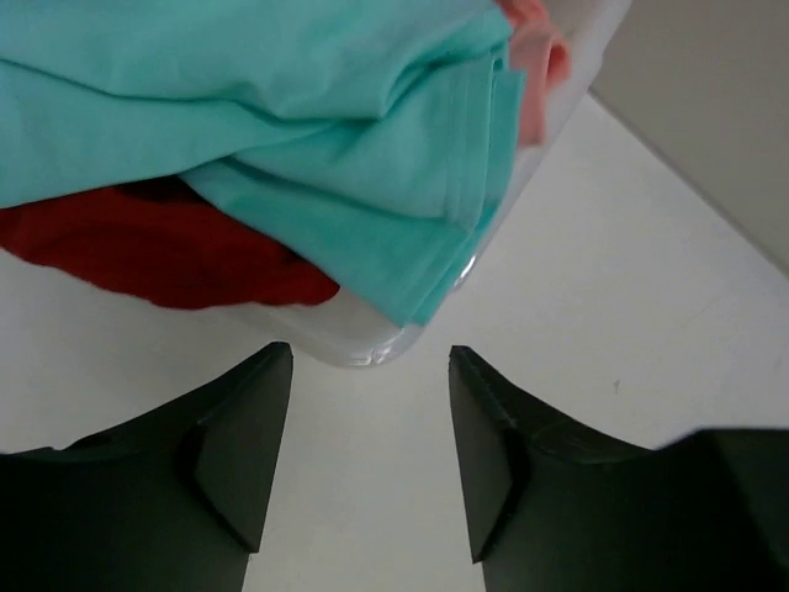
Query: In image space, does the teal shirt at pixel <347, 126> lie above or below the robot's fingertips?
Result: Above.
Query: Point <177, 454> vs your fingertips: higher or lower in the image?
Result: Lower.
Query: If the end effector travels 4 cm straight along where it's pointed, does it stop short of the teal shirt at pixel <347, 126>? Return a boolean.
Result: True
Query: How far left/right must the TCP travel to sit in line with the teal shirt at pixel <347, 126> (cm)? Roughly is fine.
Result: Left: 1 cm.
